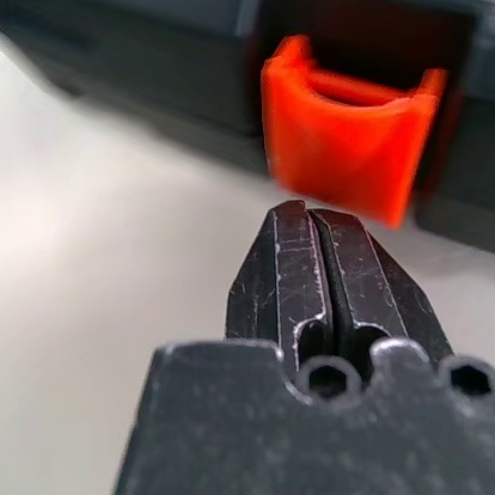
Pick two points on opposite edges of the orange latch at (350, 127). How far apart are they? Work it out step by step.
Real size: about 2.9 cm
Edge pixels: (263, 101), (421, 149)
Size in pixels = sqrt((421 - 263)^2 + (149 - 101)^2) = 165 px
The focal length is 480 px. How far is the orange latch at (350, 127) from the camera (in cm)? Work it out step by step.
Depth = focal length * real size / size in pixels = 480 * 2.9 / 165 = 8.4 cm
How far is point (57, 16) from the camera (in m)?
0.098
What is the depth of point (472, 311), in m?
0.107
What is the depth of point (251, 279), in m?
0.072
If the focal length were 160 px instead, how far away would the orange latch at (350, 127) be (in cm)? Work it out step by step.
Depth = focal length * real size / size in pixels = 160 * 2.9 / 165 = 2.8 cm
